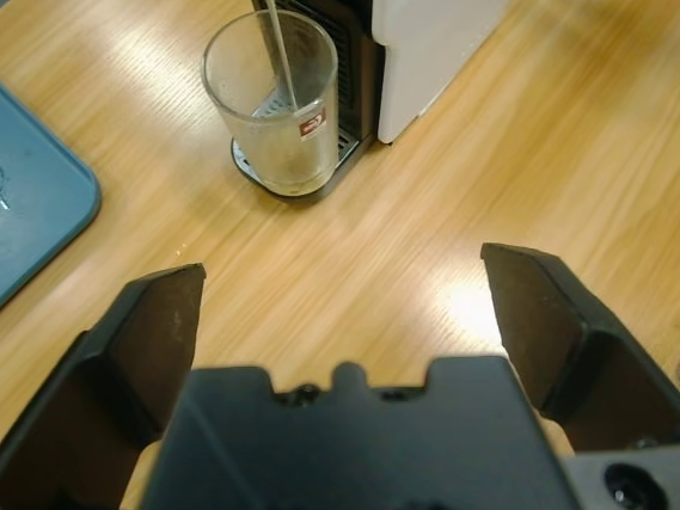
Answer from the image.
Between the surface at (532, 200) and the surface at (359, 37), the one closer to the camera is the surface at (359, 37).
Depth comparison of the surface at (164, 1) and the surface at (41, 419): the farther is the surface at (164, 1).
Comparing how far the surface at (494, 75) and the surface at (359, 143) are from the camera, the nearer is the surface at (359, 143).
